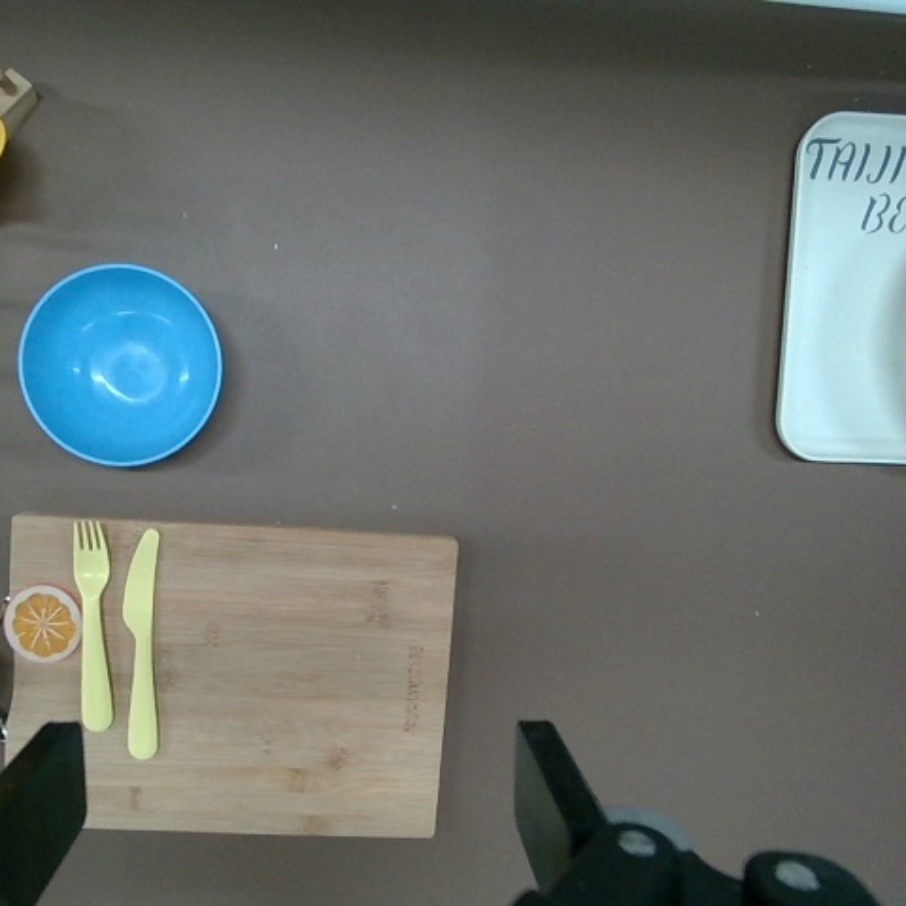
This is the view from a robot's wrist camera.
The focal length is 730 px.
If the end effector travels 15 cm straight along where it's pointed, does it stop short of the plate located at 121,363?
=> Yep
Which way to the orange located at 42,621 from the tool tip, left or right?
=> Going by the photo, left.
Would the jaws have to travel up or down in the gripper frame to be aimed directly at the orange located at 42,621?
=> Go down.
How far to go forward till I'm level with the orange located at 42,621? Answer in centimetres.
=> About 36.1 cm, forward only.
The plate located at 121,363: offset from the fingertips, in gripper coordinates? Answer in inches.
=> The gripper should go 6.0 in left, 3.9 in up and 14.6 in forward.
